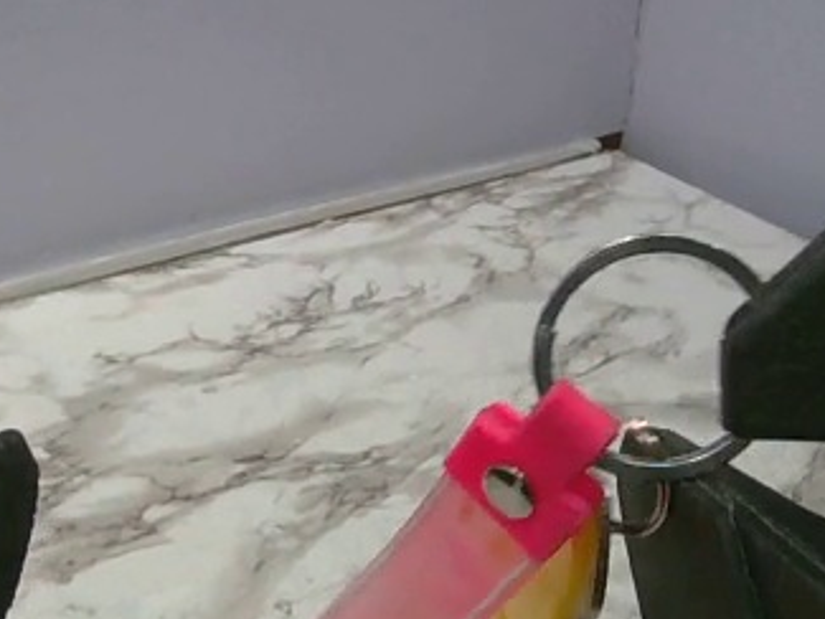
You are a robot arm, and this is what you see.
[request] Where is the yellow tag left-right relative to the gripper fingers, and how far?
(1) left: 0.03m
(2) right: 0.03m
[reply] (2)
